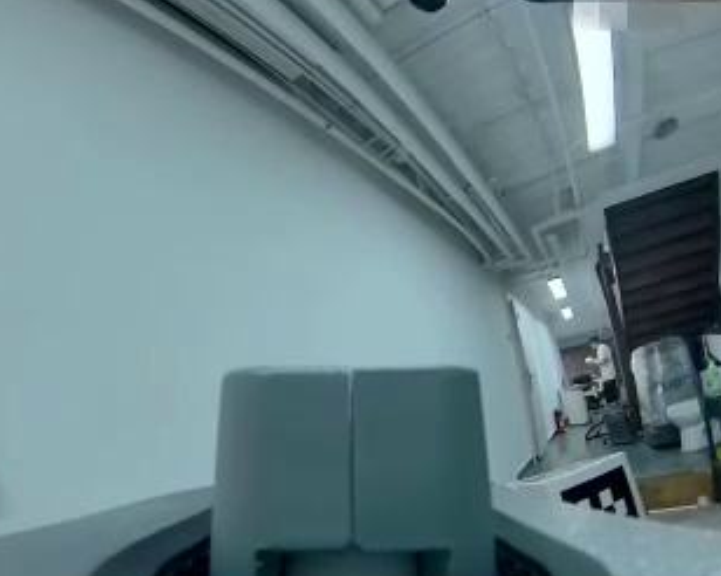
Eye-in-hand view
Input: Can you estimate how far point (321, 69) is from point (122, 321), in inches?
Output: 53.2 in
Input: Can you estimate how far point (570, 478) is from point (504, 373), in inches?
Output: 136.3 in
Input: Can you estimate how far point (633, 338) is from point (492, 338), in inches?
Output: 72.6 in
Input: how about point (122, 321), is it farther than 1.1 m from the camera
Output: no
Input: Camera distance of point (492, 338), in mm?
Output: 3230 mm
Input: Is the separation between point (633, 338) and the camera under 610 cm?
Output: yes
